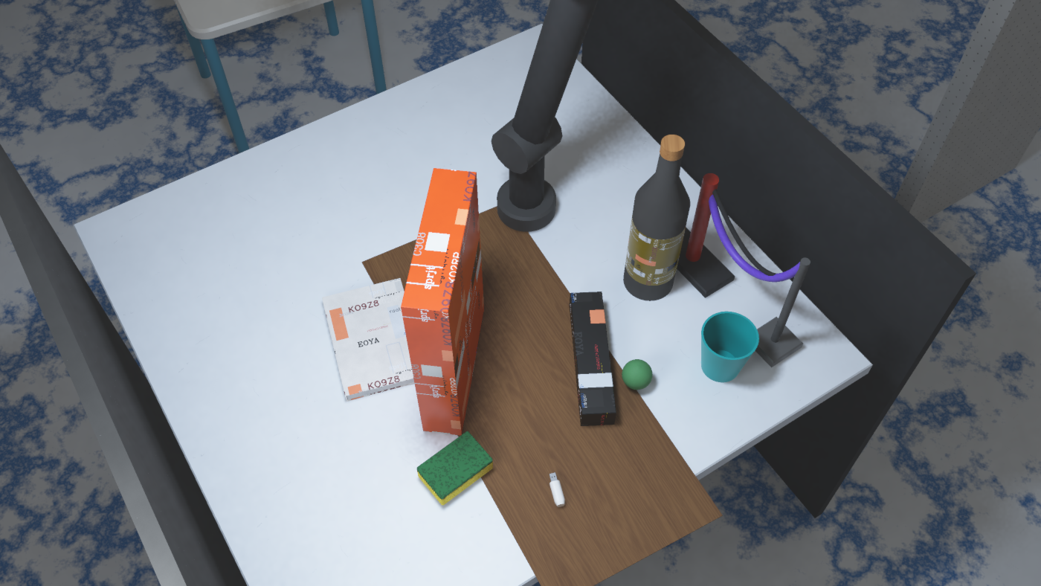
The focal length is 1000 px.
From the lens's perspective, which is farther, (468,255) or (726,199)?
(726,199)

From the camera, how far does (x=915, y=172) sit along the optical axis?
2.28 meters

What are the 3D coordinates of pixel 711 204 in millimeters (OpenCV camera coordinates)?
(268, -124, 1395)

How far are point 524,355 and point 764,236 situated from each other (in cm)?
53.5

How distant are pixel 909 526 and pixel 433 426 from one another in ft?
3.81

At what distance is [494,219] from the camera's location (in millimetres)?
1579

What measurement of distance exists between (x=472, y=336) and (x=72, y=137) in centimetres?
175.1

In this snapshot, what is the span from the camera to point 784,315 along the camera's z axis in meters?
1.37

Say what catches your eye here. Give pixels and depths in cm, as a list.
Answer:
- cup (728,343): 142.4 cm
- box (592,359): 139.0 cm

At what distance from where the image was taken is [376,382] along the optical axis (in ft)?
4.57

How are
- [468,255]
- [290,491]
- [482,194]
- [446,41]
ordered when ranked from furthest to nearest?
[446,41], [482,194], [290,491], [468,255]

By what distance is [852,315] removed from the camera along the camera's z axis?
159.9cm

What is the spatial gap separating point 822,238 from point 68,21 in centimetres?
233.0

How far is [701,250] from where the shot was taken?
4.914 feet

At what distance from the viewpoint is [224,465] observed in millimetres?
1341

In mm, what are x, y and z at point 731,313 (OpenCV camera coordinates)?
(292, 28, 1380)

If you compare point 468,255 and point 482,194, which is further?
point 482,194

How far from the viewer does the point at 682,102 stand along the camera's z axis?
5.743ft
